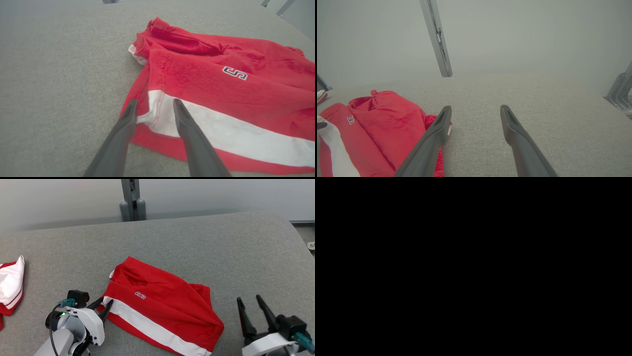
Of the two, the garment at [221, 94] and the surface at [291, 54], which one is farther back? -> the surface at [291, 54]
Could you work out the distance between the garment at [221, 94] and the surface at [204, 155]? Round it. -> 9 cm
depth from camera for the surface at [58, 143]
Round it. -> 11 cm
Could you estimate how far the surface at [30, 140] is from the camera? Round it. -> 11 cm
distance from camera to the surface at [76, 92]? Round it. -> 13 cm
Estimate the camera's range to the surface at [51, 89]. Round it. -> 13 cm
